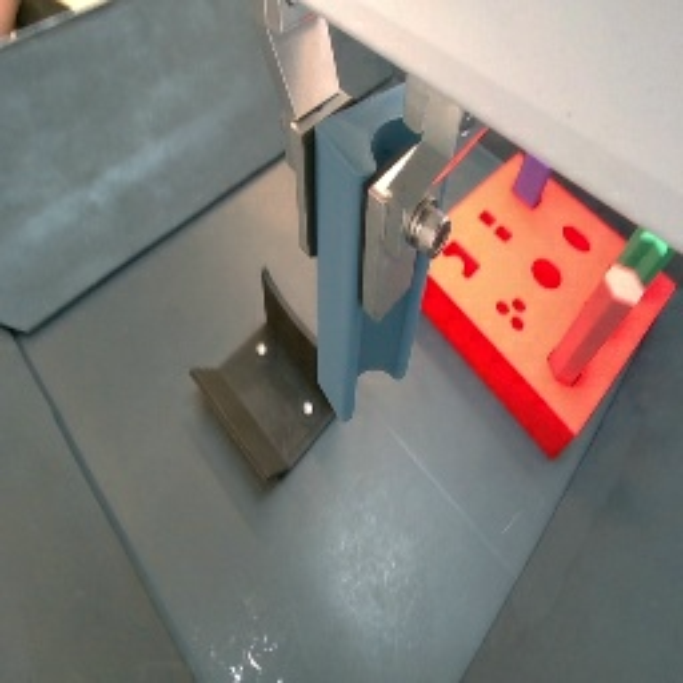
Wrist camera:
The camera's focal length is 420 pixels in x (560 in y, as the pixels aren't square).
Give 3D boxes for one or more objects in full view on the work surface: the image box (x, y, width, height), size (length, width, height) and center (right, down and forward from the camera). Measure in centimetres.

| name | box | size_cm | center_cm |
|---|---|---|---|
| black plastic bracket | [189, 269, 144, 211] | [11.9, 10.7, 5.1] | [-7.6, 3.6, 42.9] |

